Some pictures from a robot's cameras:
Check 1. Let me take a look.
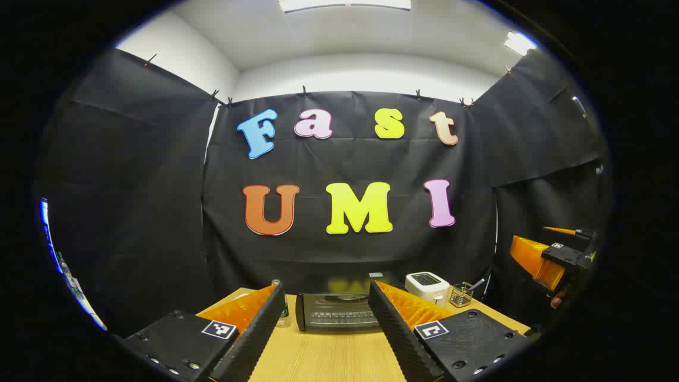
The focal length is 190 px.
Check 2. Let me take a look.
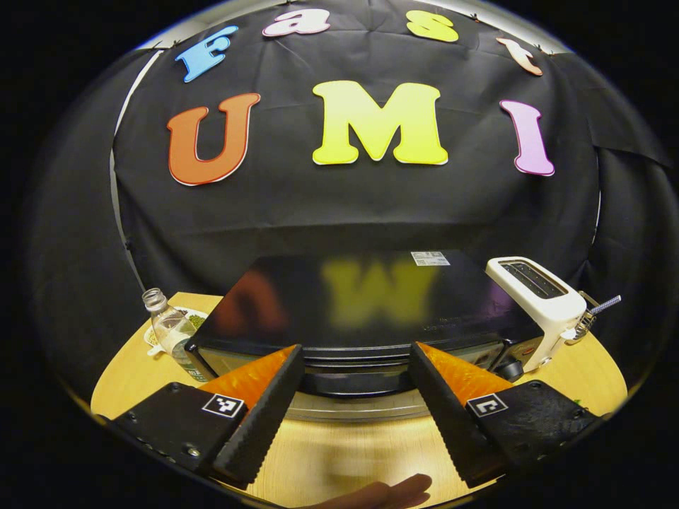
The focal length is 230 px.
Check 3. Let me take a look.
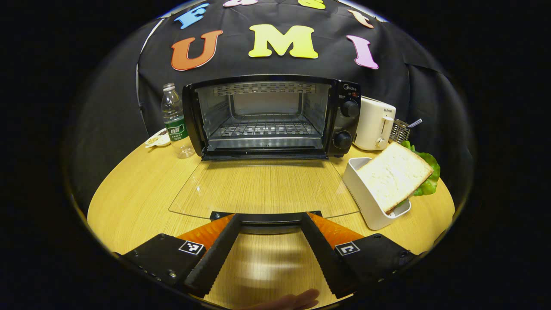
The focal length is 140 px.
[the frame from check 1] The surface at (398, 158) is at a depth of 39 inches.
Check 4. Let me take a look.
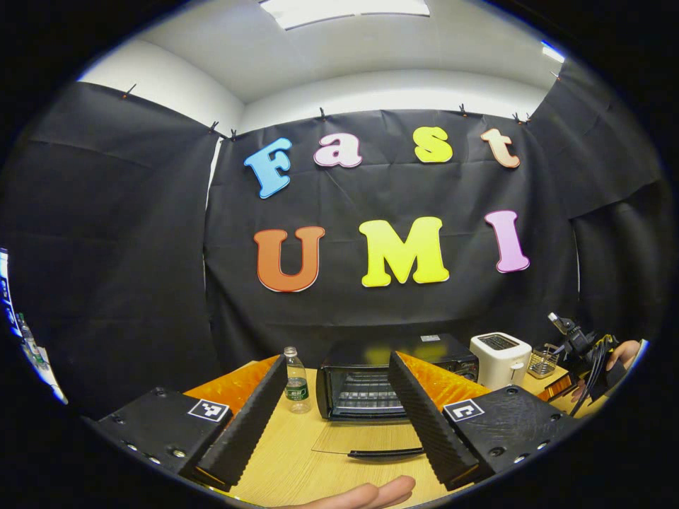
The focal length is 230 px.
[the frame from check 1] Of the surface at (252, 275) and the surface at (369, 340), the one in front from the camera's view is the surface at (369, 340).
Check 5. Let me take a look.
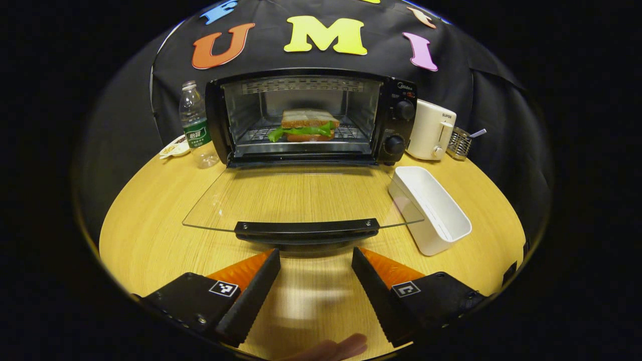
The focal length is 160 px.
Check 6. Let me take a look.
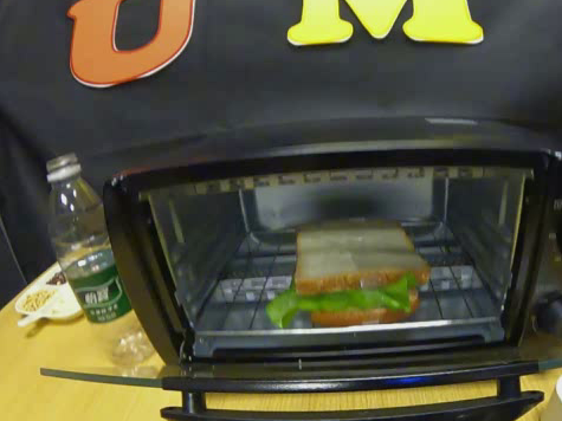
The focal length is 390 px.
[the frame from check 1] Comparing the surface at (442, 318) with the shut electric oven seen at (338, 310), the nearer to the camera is the surface at (442, 318).
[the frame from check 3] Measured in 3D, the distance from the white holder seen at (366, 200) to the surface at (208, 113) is 13 inches.
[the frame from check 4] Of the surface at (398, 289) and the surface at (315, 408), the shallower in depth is the surface at (315, 408).
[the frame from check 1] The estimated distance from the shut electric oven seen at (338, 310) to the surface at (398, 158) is 34 inches.
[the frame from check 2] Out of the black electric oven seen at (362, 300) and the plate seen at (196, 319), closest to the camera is the black electric oven.
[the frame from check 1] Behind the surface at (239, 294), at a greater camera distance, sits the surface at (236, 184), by 10 inches.
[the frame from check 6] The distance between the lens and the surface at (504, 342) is 8 inches.
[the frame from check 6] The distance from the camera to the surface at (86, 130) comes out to 26 inches.
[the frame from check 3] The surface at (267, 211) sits 7 inches from the camera.
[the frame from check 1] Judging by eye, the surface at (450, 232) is 34 inches from the camera.
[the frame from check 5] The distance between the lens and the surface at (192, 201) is 8 inches.
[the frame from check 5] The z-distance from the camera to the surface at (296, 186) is 10 inches.
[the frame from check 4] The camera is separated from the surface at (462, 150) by 33 inches.
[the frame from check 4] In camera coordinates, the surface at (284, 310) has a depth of 33 inches.
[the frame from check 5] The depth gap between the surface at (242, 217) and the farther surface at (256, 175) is 3 inches.
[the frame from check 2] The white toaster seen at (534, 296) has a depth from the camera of 8 inches.
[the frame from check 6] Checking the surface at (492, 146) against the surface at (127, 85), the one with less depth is the surface at (492, 146).
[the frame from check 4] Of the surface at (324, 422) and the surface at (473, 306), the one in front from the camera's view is the surface at (324, 422).
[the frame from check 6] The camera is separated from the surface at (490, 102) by 22 inches.
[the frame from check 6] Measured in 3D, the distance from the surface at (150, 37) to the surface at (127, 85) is 4 inches.
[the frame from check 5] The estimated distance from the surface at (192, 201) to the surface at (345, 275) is 10 inches.
